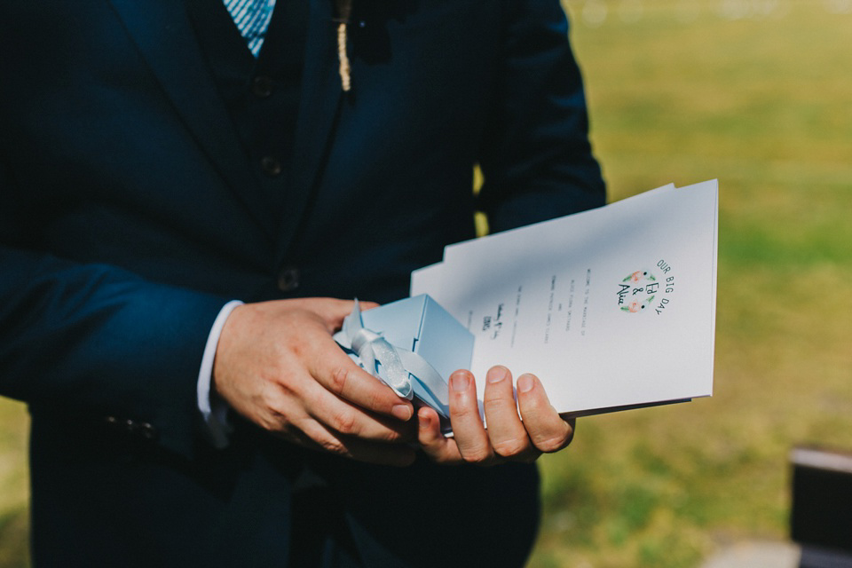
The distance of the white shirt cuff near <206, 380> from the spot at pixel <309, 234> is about 11.3 cm.
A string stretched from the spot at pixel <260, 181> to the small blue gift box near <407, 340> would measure 14.7 cm.
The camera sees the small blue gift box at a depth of 68.9 cm.
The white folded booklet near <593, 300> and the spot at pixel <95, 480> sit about 32.6 cm from each other.
